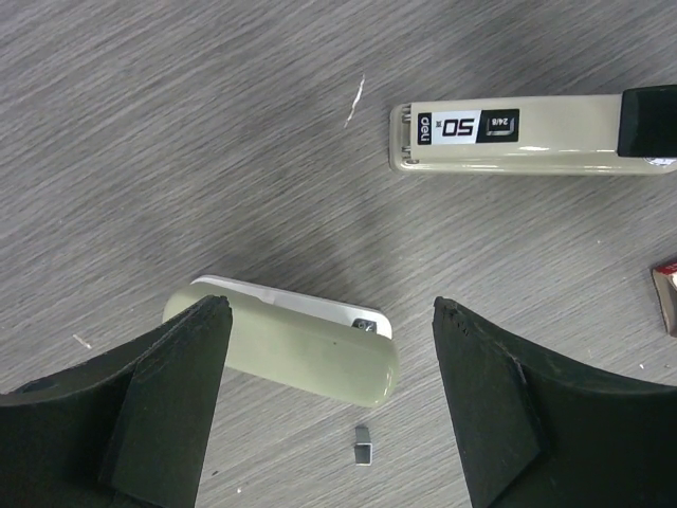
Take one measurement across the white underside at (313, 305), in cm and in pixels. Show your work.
Actual size ≈ 9.8 cm
Edge pixels: (206, 275), (391, 327)
Size in the image = sqrt((391 - 206)^2 + (327 - 275)^2) = 192 px
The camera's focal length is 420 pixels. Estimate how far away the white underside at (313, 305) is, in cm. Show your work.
Depth = focal length * actual size / size in the image = 420 * 9.8 / 192 = 21.4 cm
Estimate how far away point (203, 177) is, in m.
0.203
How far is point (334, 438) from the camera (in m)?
0.231
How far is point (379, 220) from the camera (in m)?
0.210
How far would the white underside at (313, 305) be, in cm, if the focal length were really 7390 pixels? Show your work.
Depth = focal length * actual size / size in the image = 7390 * 9.8 / 192 = 377.2 cm
